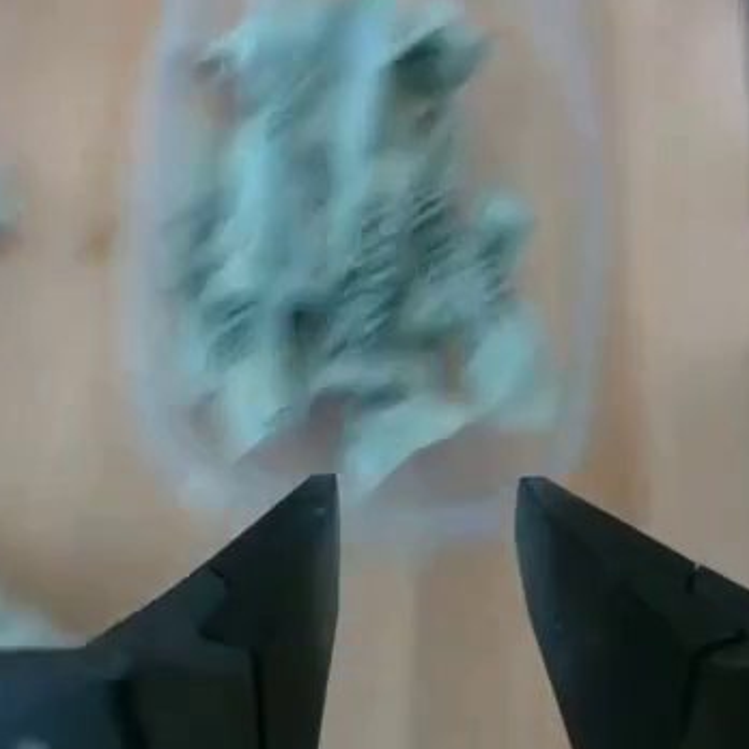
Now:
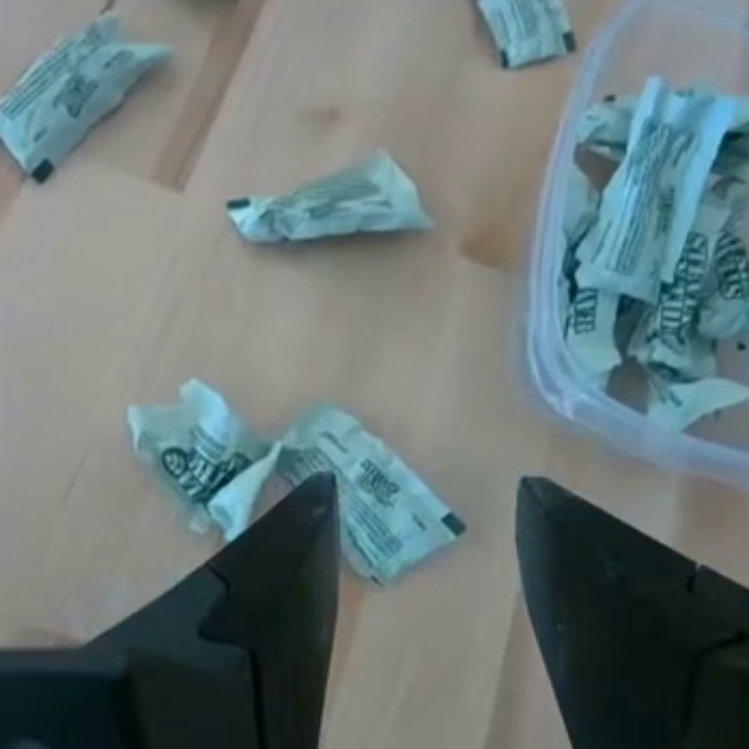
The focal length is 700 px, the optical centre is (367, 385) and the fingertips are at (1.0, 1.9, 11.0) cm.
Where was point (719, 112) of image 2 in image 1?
[369, 34]
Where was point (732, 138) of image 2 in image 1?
[410, 61]
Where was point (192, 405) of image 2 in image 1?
out of view
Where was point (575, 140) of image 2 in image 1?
[181, 82]
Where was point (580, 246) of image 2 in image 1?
[205, 244]
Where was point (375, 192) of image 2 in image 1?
out of view
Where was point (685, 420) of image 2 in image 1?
[386, 469]
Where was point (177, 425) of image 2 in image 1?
out of view
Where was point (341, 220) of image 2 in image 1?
out of view
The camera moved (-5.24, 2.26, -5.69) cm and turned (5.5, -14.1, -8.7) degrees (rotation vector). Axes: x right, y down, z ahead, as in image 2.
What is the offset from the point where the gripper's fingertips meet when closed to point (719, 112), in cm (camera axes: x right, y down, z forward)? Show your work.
Same point in image 1: (369, 34)
Lens distortion: small
Corrected for the turn = (369, 34) rotated by (-5.5, 14.1, 8.7) degrees = (589, 120)
Disparity in x = 589 - 719 = -130 px
Pixels from centre = 589 - 367 = 222 px
Depth = (focal length × move right - pixels from centre × move ahead) / disparity = (700 × (-5.24) - 222 × (-5.69)) / (-130) = (-3668 - (-1263.18)) / (-130) = -2404.82 / (-130) = 18.5 cm
Right of the camera = (x - centre x) × depth / focal length = (719 - 367) × 18.5 / 700 = 9.3 cm
Down from the camera = (y - centre y) × depth / focal length = (112 - 385) × 18.5 / 700 = -7.2 cm
From the fingertips = (right, down, depth) - fingertips = (9.3, -7.2, 18.5) - (1.0, 1.9, 11.0) = (8.3, -9.1, 7.5) cm
Between the fingers? no
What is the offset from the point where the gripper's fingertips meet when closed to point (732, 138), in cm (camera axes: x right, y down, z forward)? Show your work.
Same point in image 1: (410, 61)
Lens distortion: small
Corrected for the turn = (410, 61) rotated by (-5.5, 14.1, 8.7) degrees = (629, 148)
Disparity in x = 629 - 732 = -103 px
Pixels from centre = 629 - 367 = 262 px
Depth = (focal length × move right - pixels from centre × move ahead) / disparity = (700 × (-5.24) - 262 × (-5.69)) / (-103) = (-3668 - (-1490.78)) / (-103) = -2177.22 / (-103) = 21.1 cm
Right of the camera ≈ 11.1 cm
Down from the camera ≈ -7.6 cm
From the fingertips = (right, down, depth) - fingertips = (11.1, -7.6, 21.1) - (1.0, 1.9, 11.0) = (10.1, -9.5, 10.1) cm
Between the fingers? no
